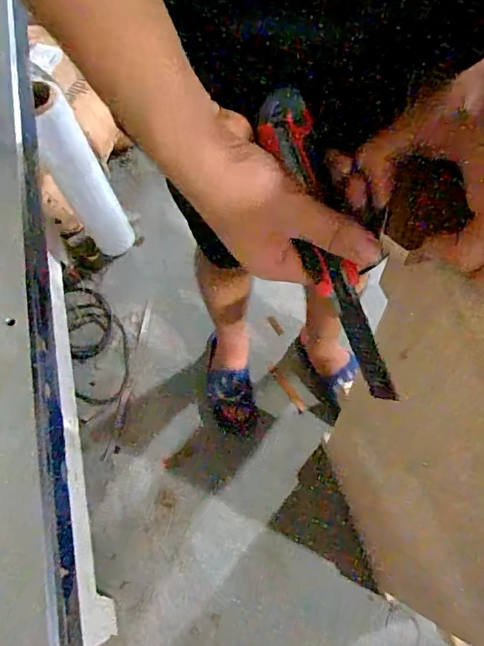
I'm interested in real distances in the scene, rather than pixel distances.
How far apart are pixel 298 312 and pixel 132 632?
0.786 meters

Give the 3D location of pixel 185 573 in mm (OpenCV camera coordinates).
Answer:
(-121, 539, 1079)

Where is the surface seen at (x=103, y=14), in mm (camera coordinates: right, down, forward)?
(-81, -179, 290)

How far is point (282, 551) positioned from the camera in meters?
1.124

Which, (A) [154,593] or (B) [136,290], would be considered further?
(B) [136,290]

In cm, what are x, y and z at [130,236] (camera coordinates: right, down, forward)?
(-31.5, -24.5, 141.6)

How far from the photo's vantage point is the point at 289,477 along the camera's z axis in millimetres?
1165

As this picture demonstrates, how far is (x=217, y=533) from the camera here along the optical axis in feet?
3.689

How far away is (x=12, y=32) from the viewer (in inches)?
23.69

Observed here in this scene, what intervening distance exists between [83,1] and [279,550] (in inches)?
43.43

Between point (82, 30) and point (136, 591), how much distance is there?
41.35 inches

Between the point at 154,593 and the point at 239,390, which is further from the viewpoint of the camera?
the point at 239,390

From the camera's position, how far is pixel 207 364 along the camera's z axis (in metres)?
1.234

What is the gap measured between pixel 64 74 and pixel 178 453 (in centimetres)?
102.9

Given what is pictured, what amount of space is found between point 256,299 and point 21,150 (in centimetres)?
79.7

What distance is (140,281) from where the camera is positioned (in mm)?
1392

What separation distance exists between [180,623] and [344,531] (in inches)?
15.27

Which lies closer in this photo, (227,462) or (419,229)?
(419,229)

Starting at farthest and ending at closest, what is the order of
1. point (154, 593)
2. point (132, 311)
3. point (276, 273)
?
point (132, 311) > point (154, 593) > point (276, 273)

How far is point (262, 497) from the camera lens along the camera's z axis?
3.801ft

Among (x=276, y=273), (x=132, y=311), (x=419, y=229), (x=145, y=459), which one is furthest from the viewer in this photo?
(x=132, y=311)

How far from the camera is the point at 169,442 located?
3.860 ft

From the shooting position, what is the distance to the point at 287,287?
1.275 metres
